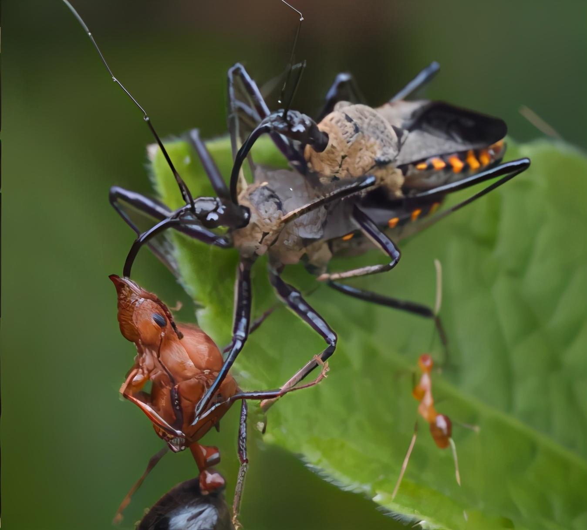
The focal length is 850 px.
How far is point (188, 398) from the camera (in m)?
0.05
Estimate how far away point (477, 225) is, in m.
0.05
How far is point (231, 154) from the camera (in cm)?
5.1
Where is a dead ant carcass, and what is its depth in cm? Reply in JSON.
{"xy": [182, 385], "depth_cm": 4.6}
